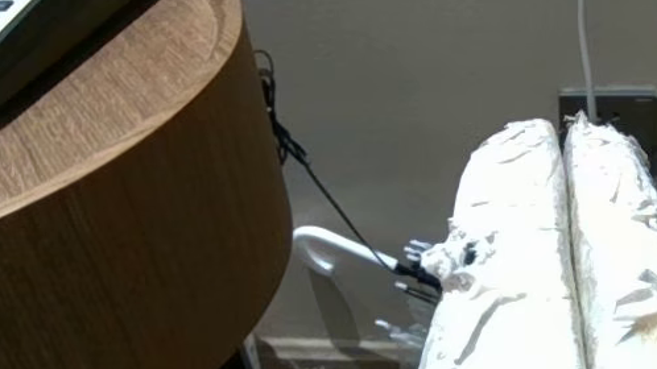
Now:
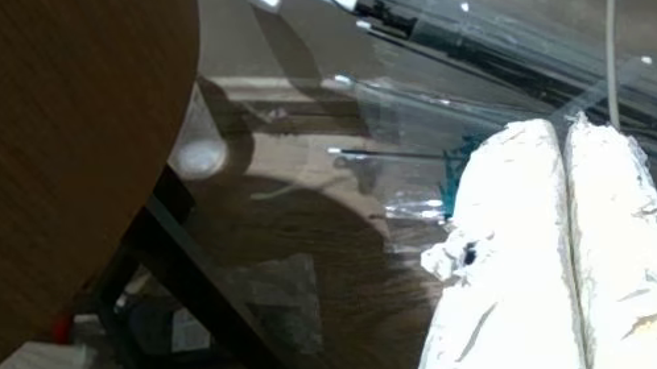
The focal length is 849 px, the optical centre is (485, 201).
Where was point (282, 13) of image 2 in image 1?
[334, 277]
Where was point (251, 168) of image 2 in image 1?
out of view
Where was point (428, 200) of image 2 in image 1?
out of view
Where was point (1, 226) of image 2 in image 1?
[160, 319]
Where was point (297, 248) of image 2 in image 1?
out of view
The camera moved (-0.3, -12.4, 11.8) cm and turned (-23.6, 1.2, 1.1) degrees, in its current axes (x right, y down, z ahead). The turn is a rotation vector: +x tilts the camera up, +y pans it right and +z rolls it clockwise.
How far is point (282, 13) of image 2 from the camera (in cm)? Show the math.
Same point in image 1: (334, 277)
Lens distortion: small
With the camera's turn undone = (334, 277) rotated by (23.6, -1.2, -1.1) degrees = (305, -80)
Parallax in y = -80 − 13 = -93 px
Pixels from centre = -80 − 201 = -281 px
Depth = (focal length × move down − pixels from centre × move ahead) / parallax = (849 × (-12.4) − (-281) × 11.8) / (-93) = (-10527.6 − (-3315.8)) / (-93) = -7211.8 / (-93) = 77.5 cm
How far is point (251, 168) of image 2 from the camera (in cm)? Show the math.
Same point in image 1: out of view, so can't triangulate
Depth ≈ 91.3 cm
